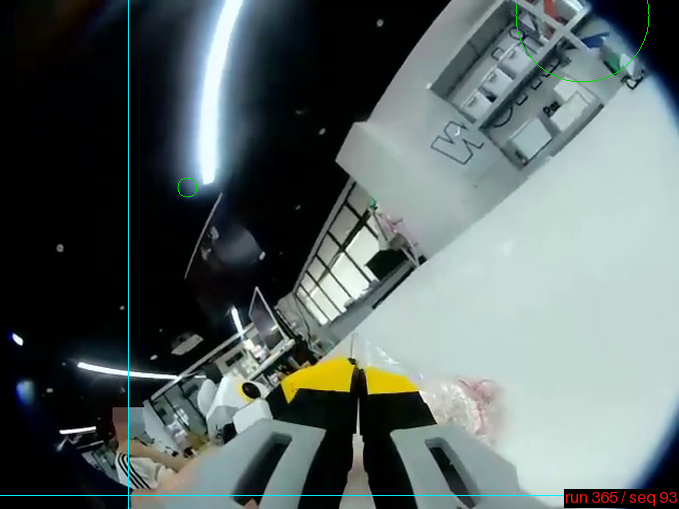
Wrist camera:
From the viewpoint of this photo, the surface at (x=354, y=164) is 2.88 meters away.
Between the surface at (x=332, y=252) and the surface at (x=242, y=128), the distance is 3.53 meters.
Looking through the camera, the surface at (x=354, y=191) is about 3.96 meters away.
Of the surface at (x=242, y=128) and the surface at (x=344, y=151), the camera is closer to the surface at (x=242, y=128).
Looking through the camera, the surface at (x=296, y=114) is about 2.19 meters away.
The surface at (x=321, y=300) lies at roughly 5.97 meters from the camera.
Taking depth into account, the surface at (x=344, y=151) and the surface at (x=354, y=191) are 1.12 meters apart.
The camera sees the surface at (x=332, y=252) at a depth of 5.13 meters.
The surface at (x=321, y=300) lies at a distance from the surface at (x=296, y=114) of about 4.69 meters.
